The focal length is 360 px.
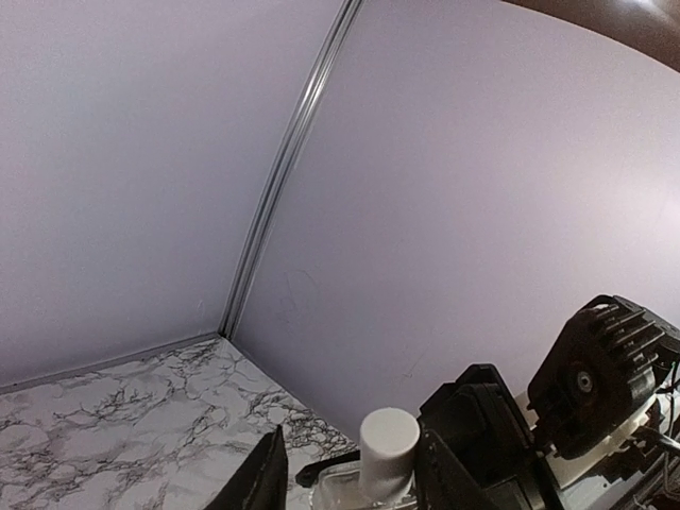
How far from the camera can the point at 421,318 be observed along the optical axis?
661mm

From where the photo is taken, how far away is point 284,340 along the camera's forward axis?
822 millimetres

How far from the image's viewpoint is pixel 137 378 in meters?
0.587

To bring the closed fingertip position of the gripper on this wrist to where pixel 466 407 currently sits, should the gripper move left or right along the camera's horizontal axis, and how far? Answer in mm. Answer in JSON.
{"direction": "right", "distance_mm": 52}

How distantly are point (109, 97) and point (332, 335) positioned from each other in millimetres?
614

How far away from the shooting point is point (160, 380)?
0.615 m

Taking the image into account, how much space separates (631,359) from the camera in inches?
2.92

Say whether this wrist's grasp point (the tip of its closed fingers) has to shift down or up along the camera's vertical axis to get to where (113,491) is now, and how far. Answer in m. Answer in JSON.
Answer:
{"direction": "down", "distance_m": 0.272}

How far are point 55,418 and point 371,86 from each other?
849 mm

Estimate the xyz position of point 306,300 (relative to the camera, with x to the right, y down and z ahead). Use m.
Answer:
(-0.089, 0.084, 0.783)

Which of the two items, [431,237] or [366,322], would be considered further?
[366,322]

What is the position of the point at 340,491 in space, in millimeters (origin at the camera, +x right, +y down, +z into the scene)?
(-2, 77, 104)

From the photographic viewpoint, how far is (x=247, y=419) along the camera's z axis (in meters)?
0.631

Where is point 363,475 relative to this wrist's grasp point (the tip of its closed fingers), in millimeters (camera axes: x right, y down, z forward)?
(4, 10, 0)

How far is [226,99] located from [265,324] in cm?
51.8

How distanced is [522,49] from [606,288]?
1.479 feet

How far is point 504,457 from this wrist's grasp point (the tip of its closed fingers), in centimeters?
7.7

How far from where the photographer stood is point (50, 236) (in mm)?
420

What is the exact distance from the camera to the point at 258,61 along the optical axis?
0.593 metres

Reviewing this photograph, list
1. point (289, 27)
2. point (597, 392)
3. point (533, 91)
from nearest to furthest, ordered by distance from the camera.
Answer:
point (597, 392)
point (533, 91)
point (289, 27)

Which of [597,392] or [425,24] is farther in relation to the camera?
[425,24]

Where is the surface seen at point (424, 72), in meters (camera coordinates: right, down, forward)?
(0.151, -0.368, 0.624)

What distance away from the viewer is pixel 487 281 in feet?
1.962

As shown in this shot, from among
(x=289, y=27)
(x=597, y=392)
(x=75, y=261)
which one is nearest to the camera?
(x=597, y=392)

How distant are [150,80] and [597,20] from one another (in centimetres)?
80.6

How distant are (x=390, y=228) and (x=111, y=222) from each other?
0.506 meters

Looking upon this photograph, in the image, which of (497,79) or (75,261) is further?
(497,79)
